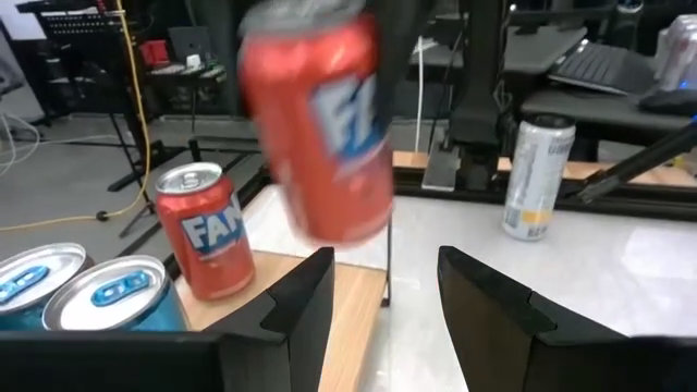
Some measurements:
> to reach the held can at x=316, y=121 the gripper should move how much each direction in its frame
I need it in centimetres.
2 centimeters left, then 4 centimeters up, then 5 centimeters forward
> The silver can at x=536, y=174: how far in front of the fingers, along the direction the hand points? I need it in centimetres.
29 centimeters
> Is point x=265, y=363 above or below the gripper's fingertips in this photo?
below
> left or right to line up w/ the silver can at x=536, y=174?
right
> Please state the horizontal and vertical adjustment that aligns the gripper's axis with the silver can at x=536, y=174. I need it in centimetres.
20 centimeters right, then 6 centimeters down
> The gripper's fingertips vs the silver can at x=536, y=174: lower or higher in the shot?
lower
